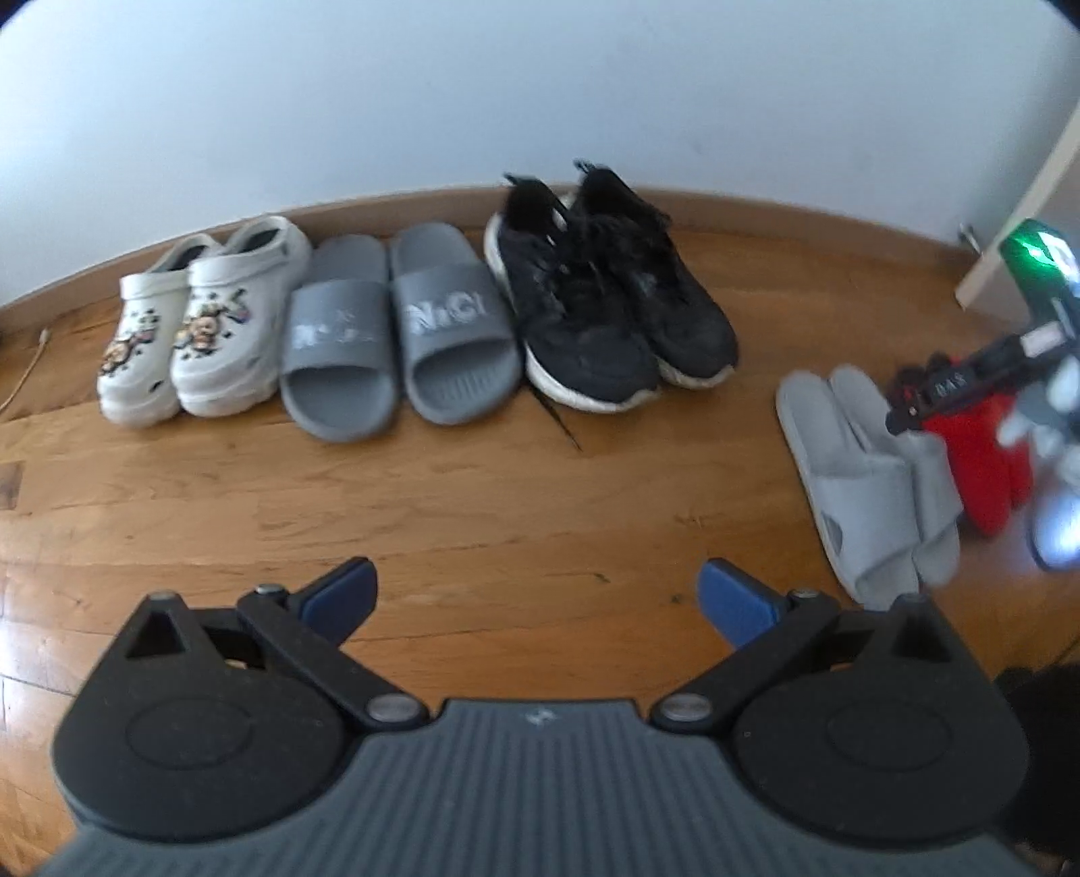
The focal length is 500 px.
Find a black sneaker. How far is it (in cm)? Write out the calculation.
Pixel: (586, 357)
Opposite edges: (518, 322), (601, 275)
Size in the image = sqrt((601 - 518)**2 + (322 - 275)**2) = 95 px
Actual size ~ 8.7 cm
Depth = focal length * actual size / size in the image = 500 * 8.7 / 95 = 45.8 cm
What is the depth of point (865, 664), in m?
0.063
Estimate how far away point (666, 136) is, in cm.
49.5
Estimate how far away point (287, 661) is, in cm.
7.0
